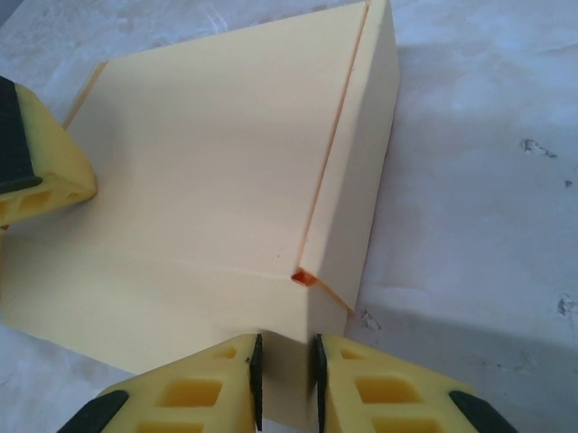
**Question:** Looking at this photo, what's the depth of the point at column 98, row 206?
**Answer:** Approximately 5.2 inches.

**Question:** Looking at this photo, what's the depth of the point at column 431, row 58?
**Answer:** Approximately 6.1 inches.

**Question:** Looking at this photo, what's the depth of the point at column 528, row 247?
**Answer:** Approximately 4.2 inches.

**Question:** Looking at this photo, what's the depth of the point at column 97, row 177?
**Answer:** Approximately 5.5 inches.

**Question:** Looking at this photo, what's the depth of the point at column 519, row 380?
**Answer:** Approximately 3.7 inches.

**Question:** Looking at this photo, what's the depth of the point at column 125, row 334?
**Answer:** Approximately 4.6 inches.

